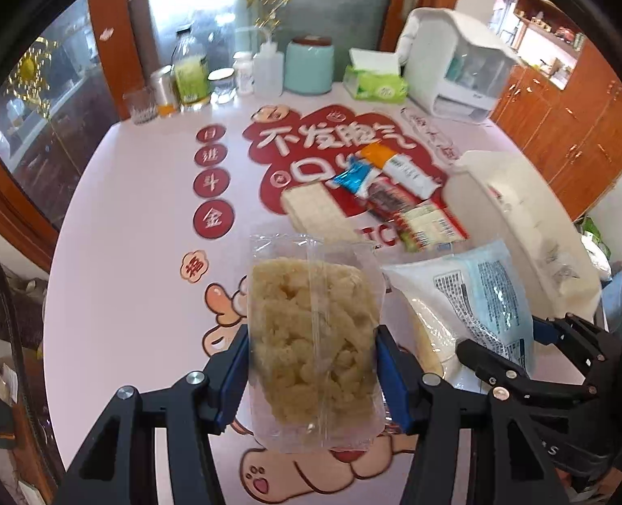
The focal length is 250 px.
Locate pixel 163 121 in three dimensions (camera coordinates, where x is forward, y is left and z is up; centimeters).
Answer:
(40.1, 30.5, 27.9)

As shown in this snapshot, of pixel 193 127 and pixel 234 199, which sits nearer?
pixel 234 199

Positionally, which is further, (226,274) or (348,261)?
(226,274)

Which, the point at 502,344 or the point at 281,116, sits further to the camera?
the point at 281,116

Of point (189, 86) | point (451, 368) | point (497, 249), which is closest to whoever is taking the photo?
point (451, 368)

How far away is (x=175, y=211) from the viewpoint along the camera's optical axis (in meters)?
0.29

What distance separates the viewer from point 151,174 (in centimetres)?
32.0

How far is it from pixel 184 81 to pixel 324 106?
0.29 m

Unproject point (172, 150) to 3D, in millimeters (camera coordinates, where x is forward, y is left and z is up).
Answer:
(349, 231, 174)

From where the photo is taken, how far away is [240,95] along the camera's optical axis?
0.45 metres

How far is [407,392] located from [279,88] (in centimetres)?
55.7

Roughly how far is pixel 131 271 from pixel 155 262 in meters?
0.04

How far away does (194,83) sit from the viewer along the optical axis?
370 mm

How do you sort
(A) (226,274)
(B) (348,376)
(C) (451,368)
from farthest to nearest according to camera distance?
(A) (226,274) > (C) (451,368) > (B) (348,376)

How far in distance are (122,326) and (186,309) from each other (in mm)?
87

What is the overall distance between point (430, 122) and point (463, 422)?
58.4cm

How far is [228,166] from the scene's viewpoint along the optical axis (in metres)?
0.33

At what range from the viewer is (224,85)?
1.354 ft

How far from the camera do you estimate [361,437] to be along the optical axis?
0.311 feet

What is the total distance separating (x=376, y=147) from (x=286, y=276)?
1.039 feet

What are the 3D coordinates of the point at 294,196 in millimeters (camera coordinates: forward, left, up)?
(292, 19, 66)

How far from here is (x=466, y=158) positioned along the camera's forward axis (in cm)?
28.9

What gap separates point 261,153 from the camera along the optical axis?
13.77 inches
